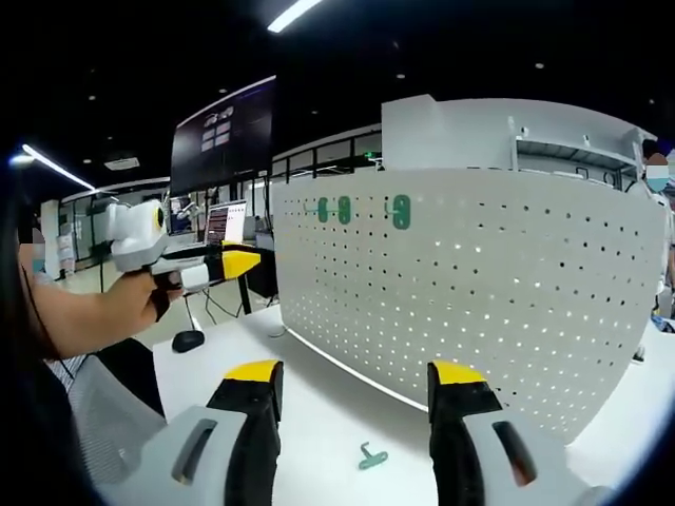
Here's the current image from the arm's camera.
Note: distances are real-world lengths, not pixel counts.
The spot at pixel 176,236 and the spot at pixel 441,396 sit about 452.3 centimetres from each other.
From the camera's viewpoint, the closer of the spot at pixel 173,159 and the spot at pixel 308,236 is the spot at pixel 308,236.
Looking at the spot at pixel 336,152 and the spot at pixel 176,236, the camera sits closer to the spot at pixel 176,236.
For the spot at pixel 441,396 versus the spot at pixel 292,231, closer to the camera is the spot at pixel 441,396.
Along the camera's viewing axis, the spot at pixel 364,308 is 35.8 centimetres out.
